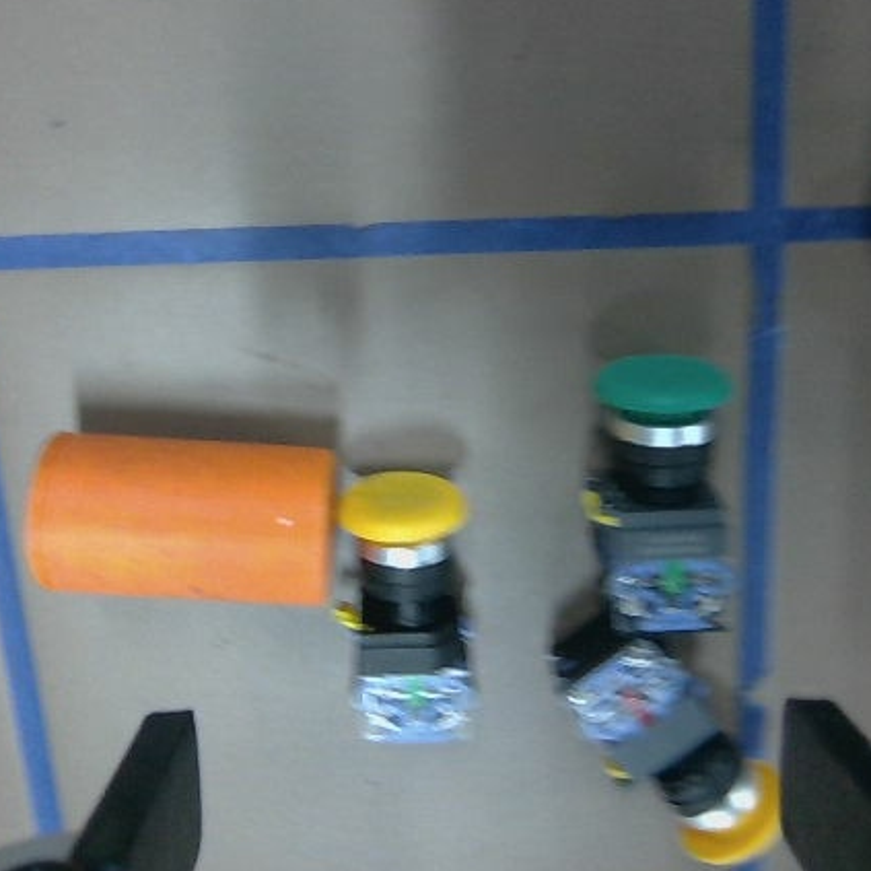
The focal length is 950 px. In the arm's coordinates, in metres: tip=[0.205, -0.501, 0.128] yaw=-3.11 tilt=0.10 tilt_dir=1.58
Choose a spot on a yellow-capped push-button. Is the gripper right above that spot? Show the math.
Yellow-capped push-button: at (398, 505)
Going straight down, the gripper lands at: (452, 491)
Error right in the image: about -0.016 m
Error up in the image: about -0.002 m
Image right, in the arm's axes = (cos(yaw), sin(yaw)) = (cos(-3.11), sin(-3.11)) = (-1.000, -0.032)
Image up, in the arm's axes = (-sin(yaw), cos(yaw)) = (0.032, -1.000)
Move = error right * image right + error up * image up = -0.016 * (-1.000, -0.032) + (-0.002) * (0.032, -1.000) = (0.016, 0.003) m
Target = tip + move = (0.205, -0.501) + (0.016, 0.003) = (0.221, -0.498) m
Length of the move = sqrt(0.016^2 + 0.003^2) = 0.016 m
Lined up (within 0.02 m)? 0.016 < 0.02, so yes
